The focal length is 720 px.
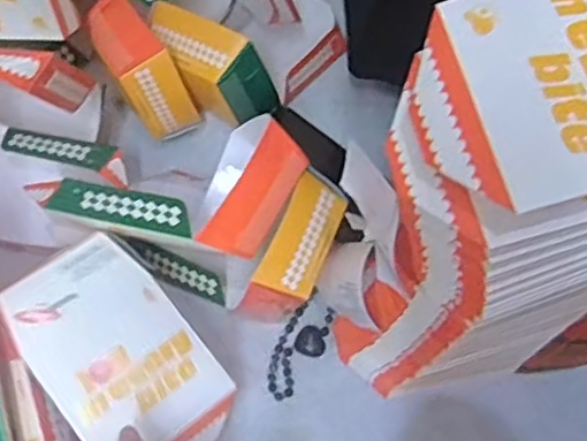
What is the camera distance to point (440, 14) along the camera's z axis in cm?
32.4

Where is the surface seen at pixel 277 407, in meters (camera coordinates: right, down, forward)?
(-0.013, 0.154, 0.592)

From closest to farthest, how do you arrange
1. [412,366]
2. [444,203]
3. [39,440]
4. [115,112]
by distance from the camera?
[444,203] < [39,440] < [412,366] < [115,112]

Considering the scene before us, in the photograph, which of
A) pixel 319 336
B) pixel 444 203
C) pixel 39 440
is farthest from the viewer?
pixel 319 336

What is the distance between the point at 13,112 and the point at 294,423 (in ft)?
1.21

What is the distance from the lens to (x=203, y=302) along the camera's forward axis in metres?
0.62

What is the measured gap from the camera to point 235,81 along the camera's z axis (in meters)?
0.65

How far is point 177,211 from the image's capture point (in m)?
0.53

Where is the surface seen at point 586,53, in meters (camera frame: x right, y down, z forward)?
(0.121, -0.069, 0.299)

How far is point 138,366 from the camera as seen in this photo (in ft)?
1.67

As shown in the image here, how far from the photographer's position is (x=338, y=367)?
1.994ft

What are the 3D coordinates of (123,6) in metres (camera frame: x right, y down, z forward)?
(-0.151, -0.190, 0.629)

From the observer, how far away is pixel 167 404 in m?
0.51

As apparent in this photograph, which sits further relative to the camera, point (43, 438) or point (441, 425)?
point (441, 425)

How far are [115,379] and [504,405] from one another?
303 mm

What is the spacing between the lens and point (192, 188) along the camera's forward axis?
0.67m

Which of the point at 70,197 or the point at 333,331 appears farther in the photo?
the point at 333,331

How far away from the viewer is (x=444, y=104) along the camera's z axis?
313 mm

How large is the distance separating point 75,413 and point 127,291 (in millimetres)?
91

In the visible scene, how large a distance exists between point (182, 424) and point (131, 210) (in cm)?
15.8

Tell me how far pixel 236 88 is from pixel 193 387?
0.28 m

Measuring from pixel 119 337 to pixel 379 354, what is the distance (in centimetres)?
21.1
